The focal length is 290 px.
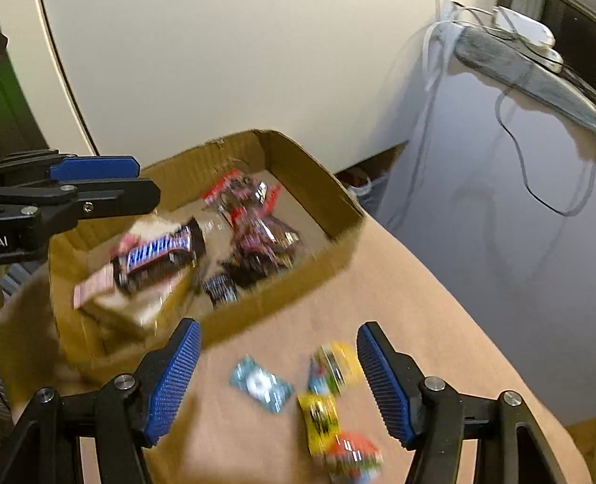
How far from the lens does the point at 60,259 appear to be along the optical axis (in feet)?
0.662

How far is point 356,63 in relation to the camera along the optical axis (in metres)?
0.381

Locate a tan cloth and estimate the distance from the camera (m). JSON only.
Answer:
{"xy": [416, 307], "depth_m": 0.245}

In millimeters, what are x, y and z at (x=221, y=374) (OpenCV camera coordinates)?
(-58, 103, 204)

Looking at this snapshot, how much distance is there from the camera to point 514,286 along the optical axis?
55.1 cm

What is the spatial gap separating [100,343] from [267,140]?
0.874 feet

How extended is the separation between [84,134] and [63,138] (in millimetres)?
23

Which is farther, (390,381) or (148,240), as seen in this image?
(148,240)

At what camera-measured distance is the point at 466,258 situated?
65.5 centimetres

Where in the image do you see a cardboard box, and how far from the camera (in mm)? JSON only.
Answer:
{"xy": [307, 165], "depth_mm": 277}

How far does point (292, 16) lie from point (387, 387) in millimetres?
364

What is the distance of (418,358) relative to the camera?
21.6cm

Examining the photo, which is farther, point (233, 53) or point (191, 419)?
point (233, 53)

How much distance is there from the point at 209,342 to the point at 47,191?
6.48 inches

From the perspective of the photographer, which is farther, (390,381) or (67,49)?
(67,49)

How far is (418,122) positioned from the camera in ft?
1.961

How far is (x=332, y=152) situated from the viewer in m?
0.507

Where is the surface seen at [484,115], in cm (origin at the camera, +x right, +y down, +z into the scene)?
(37.3, -25.1, 45.0)

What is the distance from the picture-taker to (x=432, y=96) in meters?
0.528
